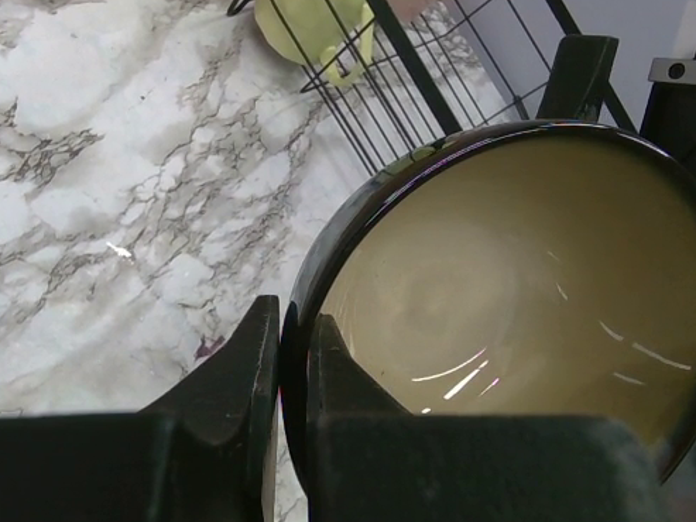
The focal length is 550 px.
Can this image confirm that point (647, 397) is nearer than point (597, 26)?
Yes

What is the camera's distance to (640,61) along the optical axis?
68.7cm

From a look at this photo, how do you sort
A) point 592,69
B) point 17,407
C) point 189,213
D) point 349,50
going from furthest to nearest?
point 349,50, point 189,213, point 17,407, point 592,69

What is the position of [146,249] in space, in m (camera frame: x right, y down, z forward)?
(-0.142, -0.009, 0.384)

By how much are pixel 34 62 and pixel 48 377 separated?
0.22m

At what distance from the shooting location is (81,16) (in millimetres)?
406

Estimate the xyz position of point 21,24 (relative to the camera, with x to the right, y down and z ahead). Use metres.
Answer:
(-0.229, -0.166, 0.374)

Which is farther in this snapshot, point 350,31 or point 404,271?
point 350,31

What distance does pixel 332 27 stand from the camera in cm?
45.4

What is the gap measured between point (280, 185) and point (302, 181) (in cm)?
2.6

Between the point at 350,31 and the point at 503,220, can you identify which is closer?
the point at 503,220

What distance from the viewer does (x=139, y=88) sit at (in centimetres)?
41.9

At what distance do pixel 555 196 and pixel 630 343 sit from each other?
0.05 m

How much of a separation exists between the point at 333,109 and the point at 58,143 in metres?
0.27

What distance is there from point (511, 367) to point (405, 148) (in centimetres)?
45.5

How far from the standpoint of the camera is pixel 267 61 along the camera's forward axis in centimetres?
51.4

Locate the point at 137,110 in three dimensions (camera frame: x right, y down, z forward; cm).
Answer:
(-16.0, -11.5, 41.3)

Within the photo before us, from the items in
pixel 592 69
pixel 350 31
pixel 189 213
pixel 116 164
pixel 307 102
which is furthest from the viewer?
pixel 307 102

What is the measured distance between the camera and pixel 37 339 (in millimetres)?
324

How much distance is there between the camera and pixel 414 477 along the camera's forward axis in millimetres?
34

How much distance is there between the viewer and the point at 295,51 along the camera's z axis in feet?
1.57

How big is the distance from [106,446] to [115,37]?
46.0 cm

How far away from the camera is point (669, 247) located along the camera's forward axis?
0.493 feet
